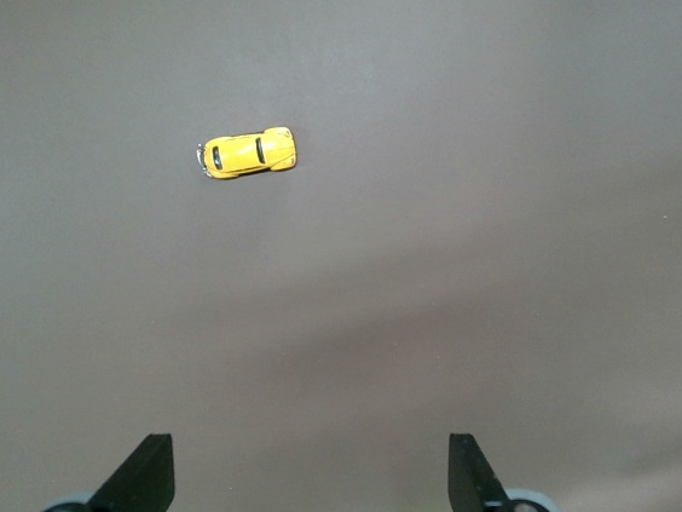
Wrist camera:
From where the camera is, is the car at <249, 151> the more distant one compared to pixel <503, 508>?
Yes.
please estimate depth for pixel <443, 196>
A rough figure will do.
58 centimetres.
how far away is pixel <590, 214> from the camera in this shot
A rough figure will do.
60 centimetres.
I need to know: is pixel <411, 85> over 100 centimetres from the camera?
No.
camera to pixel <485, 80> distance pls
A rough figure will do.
56 centimetres.
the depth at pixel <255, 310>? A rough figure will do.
60 centimetres.
